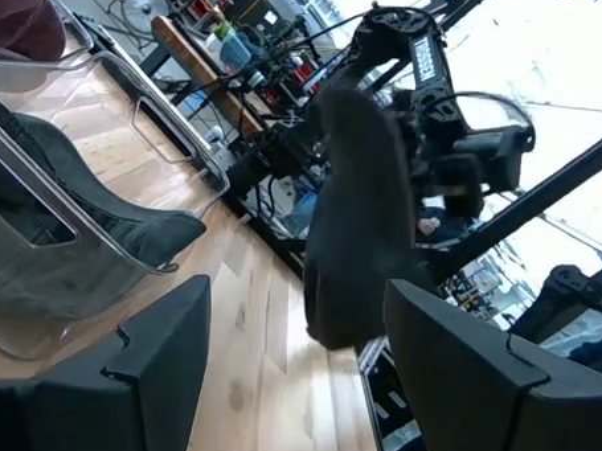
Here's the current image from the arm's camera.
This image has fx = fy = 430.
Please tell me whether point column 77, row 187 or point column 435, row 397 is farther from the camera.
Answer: Point column 77, row 187
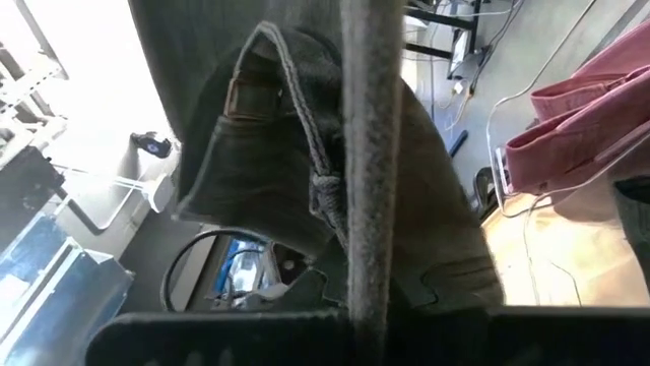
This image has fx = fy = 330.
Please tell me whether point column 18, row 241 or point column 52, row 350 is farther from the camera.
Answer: Point column 52, row 350
